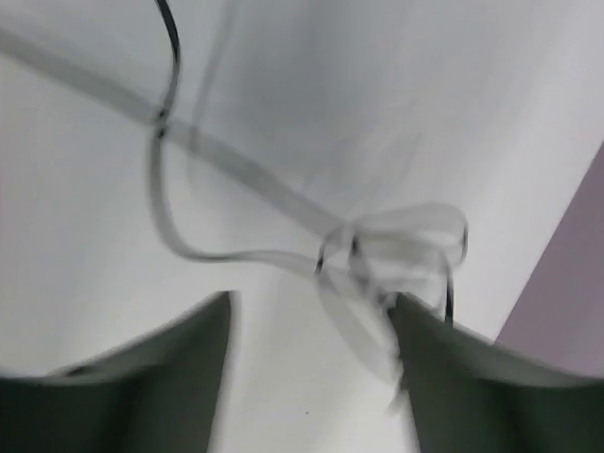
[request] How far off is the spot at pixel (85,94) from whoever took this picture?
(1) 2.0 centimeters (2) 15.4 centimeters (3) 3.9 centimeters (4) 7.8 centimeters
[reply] (2) 15.4 centimeters
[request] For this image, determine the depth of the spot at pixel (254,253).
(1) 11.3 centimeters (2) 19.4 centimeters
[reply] (2) 19.4 centimeters
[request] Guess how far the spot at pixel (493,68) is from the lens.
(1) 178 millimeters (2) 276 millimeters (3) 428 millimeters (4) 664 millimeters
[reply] (1) 178 millimeters
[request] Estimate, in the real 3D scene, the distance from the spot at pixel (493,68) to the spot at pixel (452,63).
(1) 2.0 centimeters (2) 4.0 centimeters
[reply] (1) 2.0 centimeters
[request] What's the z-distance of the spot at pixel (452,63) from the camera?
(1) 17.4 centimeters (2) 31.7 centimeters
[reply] (1) 17.4 centimeters
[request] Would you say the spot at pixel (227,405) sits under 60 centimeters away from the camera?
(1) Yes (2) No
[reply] (1) Yes
